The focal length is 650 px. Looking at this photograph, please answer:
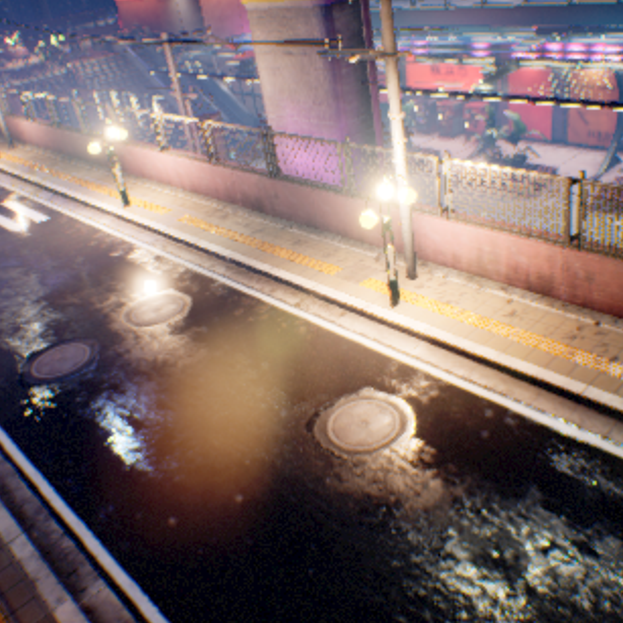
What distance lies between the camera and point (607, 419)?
28.4ft

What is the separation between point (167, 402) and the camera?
10600mm

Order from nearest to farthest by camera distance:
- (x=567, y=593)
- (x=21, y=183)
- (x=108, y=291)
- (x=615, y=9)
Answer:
1. (x=567, y=593)
2. (x=108, y=291)
3. (x=21, y=183)
4. (x=615, y=9)

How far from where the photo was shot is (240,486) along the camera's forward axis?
878cm

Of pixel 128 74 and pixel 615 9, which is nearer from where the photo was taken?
pixel 615 9

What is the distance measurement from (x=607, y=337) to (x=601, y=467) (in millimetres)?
2544

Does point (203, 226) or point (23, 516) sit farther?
point (203, 226)

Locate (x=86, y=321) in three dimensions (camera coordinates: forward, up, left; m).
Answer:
(13.38, -0.18, 4.55)

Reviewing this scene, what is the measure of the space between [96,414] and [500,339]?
21.5 feet

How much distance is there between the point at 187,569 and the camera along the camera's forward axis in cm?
780

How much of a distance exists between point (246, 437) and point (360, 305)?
3.47m

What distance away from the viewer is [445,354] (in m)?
10.5

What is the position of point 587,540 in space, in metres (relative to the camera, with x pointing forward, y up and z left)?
(7.21, -2.50, -3.04)

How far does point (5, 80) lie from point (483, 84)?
33.2 metres

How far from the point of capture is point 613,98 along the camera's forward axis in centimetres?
3095

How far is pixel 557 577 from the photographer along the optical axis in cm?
691

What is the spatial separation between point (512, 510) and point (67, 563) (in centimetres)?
536

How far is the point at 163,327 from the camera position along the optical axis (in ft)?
41.6

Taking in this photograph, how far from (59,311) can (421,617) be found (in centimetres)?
1011

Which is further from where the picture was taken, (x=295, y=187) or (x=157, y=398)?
(x=295, y=187)

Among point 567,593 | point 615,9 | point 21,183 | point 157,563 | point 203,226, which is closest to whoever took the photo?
point 567,593

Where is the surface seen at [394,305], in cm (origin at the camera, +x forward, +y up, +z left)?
(1157, 13, -150)

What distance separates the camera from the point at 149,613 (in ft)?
24.3
